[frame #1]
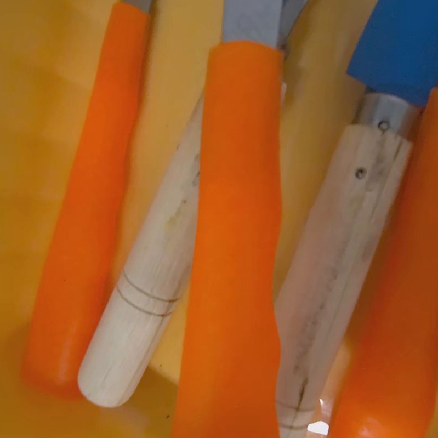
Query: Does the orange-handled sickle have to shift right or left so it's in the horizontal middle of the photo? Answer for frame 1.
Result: Right
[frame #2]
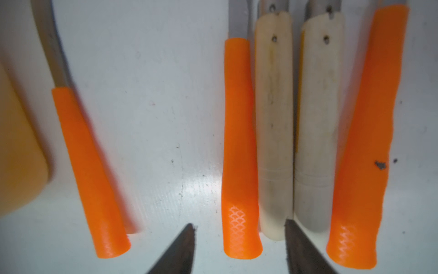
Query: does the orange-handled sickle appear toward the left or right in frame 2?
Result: Right
